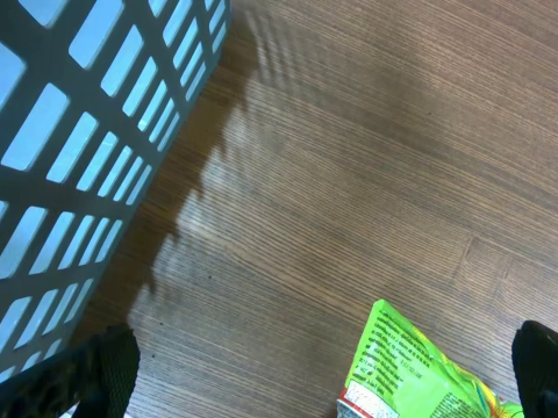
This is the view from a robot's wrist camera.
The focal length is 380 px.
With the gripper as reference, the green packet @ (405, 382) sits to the right.
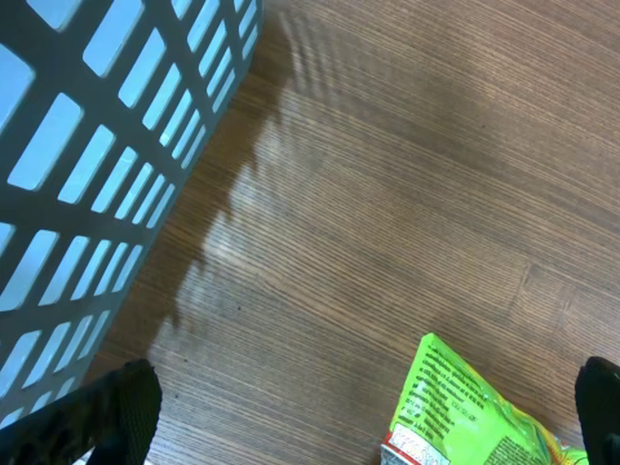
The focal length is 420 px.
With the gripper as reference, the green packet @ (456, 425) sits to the right.
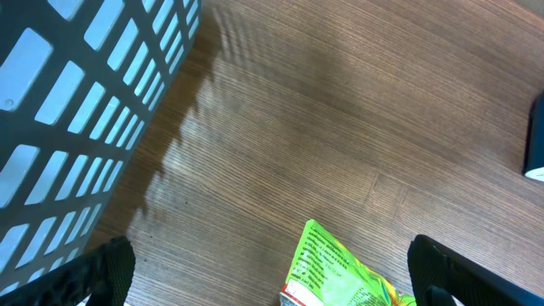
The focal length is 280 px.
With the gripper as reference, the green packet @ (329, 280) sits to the right.
